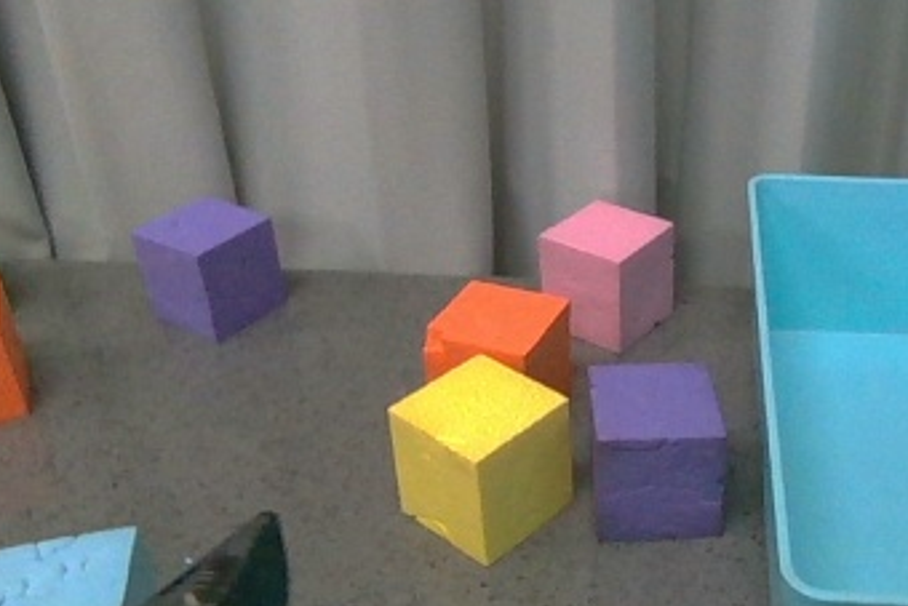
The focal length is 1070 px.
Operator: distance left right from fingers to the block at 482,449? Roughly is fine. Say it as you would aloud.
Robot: left by six centimetres
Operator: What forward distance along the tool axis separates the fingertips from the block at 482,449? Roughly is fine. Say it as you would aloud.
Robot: twenty-nine centimetres
